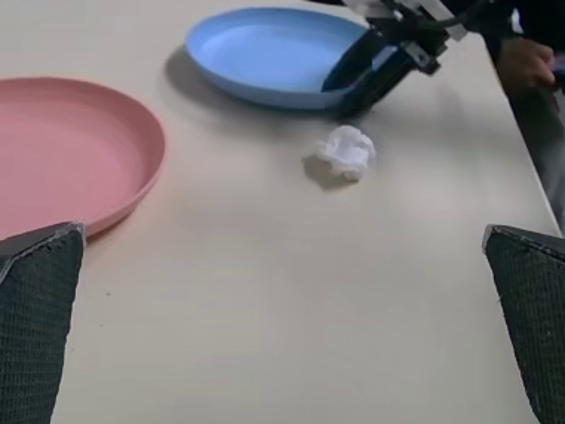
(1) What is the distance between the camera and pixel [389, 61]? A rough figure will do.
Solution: around 459 millimetres
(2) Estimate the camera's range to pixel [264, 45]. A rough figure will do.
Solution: around 588 millimetres
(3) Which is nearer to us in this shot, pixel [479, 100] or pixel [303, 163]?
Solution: pixel [303, 163]
